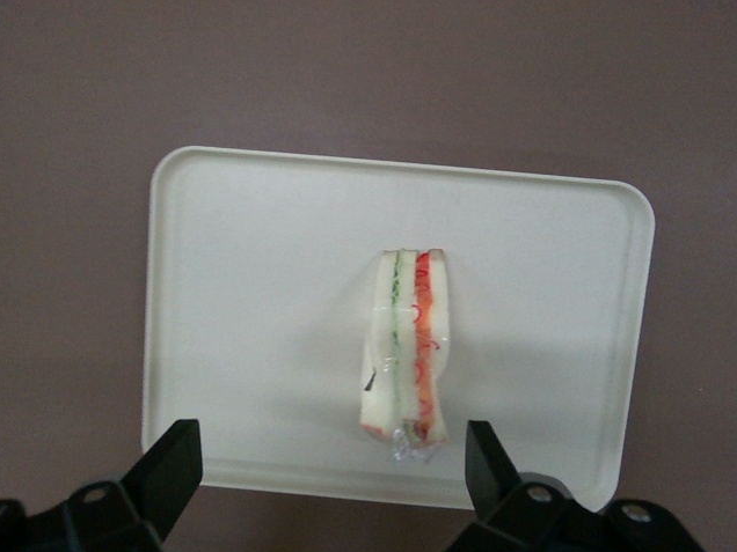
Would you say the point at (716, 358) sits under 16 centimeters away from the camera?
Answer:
no
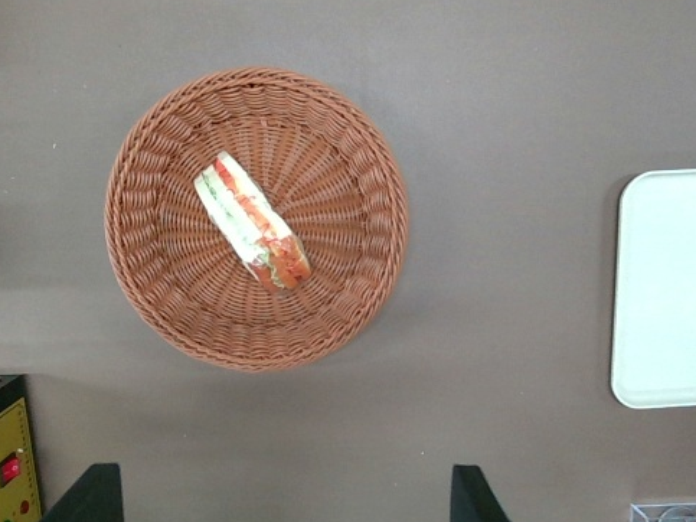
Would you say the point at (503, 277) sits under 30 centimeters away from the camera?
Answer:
no
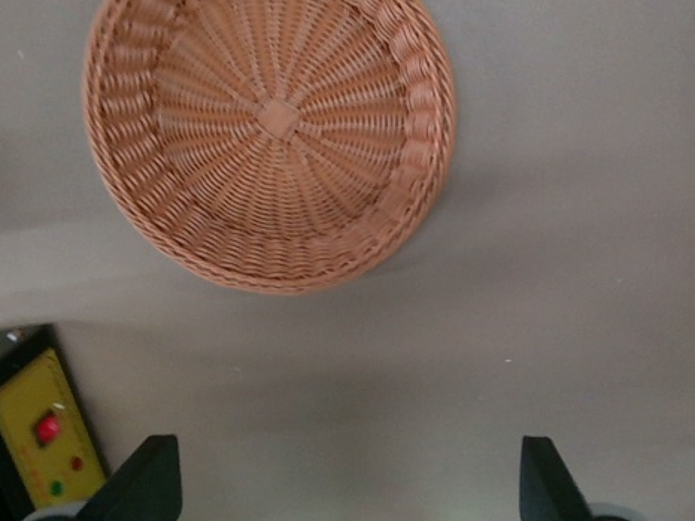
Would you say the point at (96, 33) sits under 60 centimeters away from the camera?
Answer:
yes
